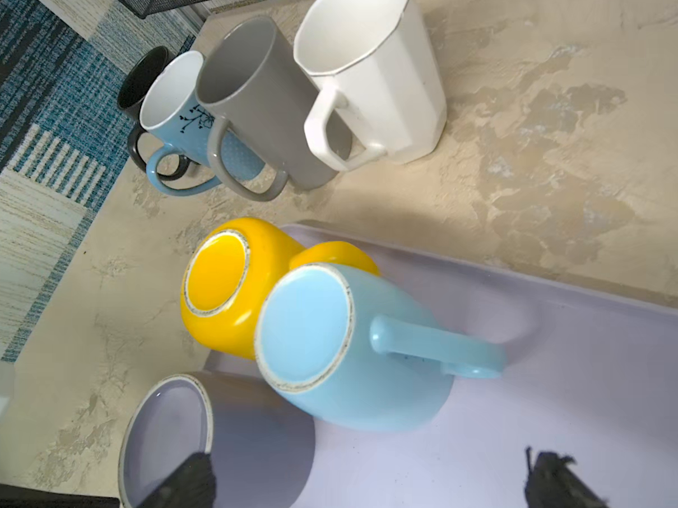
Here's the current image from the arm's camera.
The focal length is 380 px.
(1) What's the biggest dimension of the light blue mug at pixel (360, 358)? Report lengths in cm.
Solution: approximately 11.6 cm
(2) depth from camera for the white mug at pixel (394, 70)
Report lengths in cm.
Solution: approximately 23.0 cm
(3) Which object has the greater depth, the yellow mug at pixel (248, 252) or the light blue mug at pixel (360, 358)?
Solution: the yellow mug
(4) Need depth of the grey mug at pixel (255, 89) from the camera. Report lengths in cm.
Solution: approximately 26.7 cm
